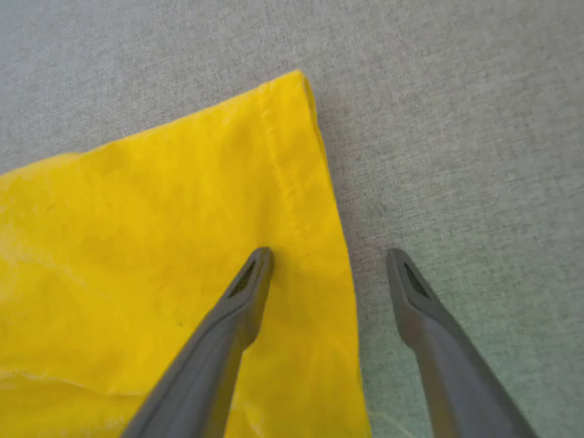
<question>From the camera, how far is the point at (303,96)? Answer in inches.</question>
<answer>3.9 in</answer>
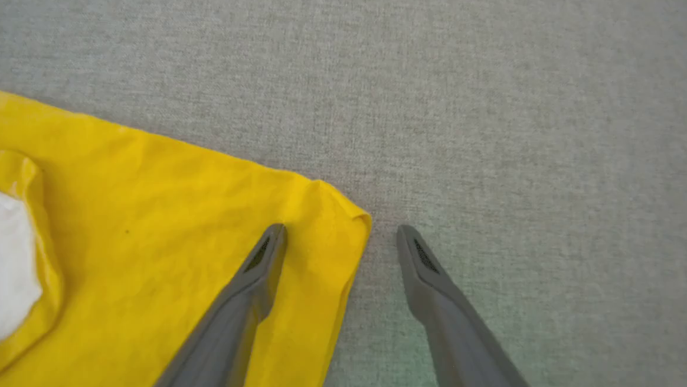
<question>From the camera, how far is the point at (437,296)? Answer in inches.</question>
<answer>2.9 in</answer>
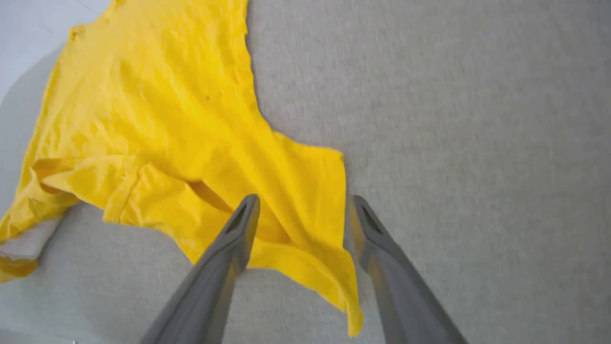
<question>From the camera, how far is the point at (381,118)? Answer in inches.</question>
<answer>6.1 in</answer>
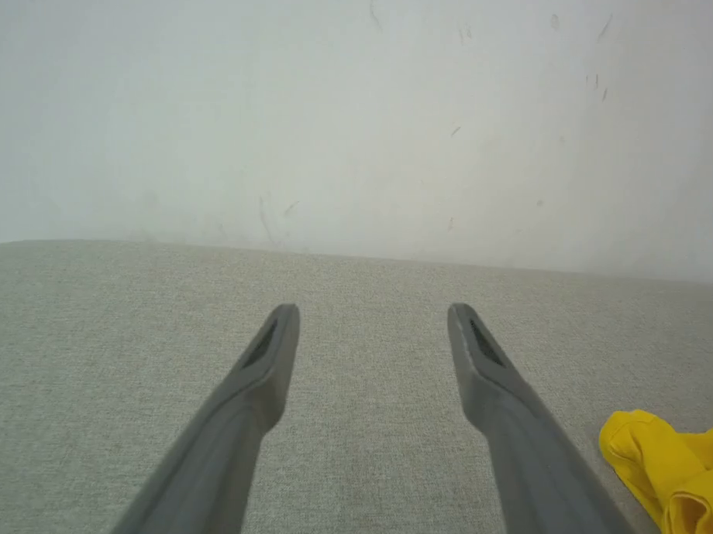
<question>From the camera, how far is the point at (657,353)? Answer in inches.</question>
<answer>11.7 in</answer>
